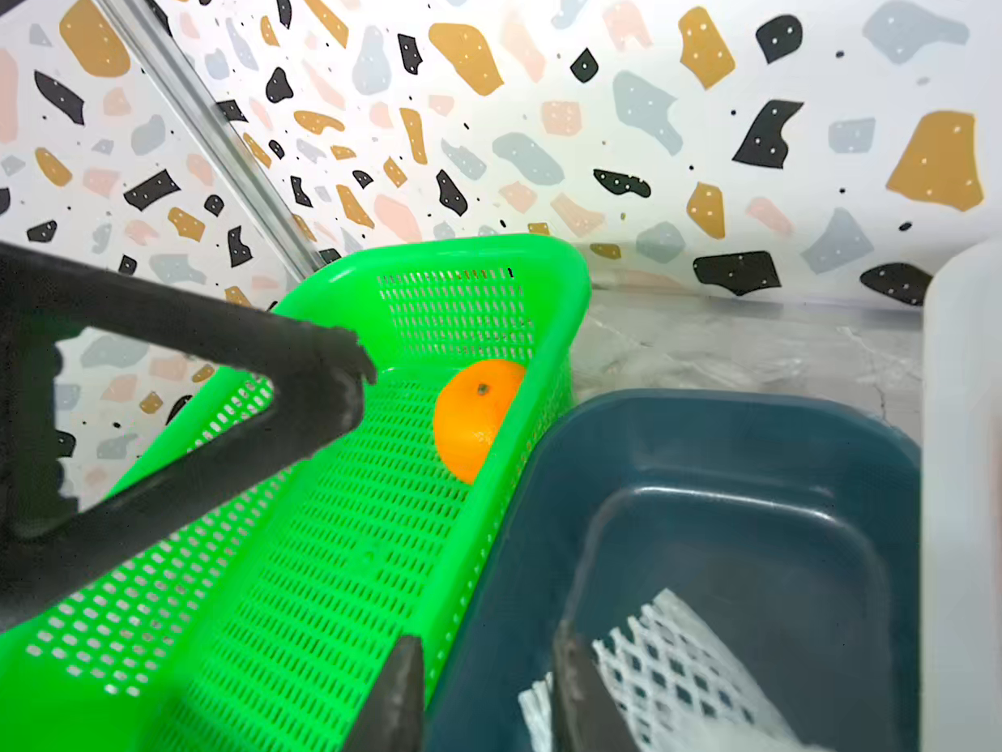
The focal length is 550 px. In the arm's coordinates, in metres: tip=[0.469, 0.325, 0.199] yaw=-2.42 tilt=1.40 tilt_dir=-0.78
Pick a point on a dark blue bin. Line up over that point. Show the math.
Dark blue bin: at (730, 408)
Spot straight below the gripper: below the image
Offset right in the image: about 0.074 m
Offset up in the image: about 0.137 m
Image right, in the arm's axes = (cos(yaw), sin(yaw)) = (cos(-2.42), sin(-2.42)) = (-0.751, -0.661)
Image up, in the arm's axes = (-sin(yaw), cos(yaw)) = (0.661, -0.751)
Move = offset right * image right + offset up * image up = 0.074 * (-0.751, -0.661) + 0.137 * (0.661, -0.751) = (0.035, -0.152) m
New position = tip + move = (0.469, 0.325) + (0.035, -0.152) = (0.504, 0.173) m
Length of the move = sqrt(0.035^2 + (-0.152)^2) = 0.156 m
Lined up before moving (within 0.02 m)? 0.156 >= 0.02, so no
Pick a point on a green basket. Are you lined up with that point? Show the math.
Green basket: at (454, 252)
Spot straight below the gripper: below the image
Offset right in the image: about -0.053 m
Offset up in the image: about 0.293 m
Image right, in the arm's axes = (cos(yaw), sin(yaw)) = (cos(-2.42), sin(-2.42)) = (-0.751, -0.661)
Image up, in the arm's axes = (-sin(yaw), cos(yaw)) = (0.661, -0.751)
Move = offset right * image right + offset up * image up = -0.053 * (-0.751, -0.661) + 0.293 * (0.661, -0.751) = (0.233, -0.185) m
New position = tip + move = (0.469, 0.325) + (0.233, -0.185) = (0.702, 0.140) m
Length of the move = sqrt(0.233^2 + (-0.185)^2) = 0.298 m
Lined up (within 0.02 m)? 0.298 >= 0.02, so no
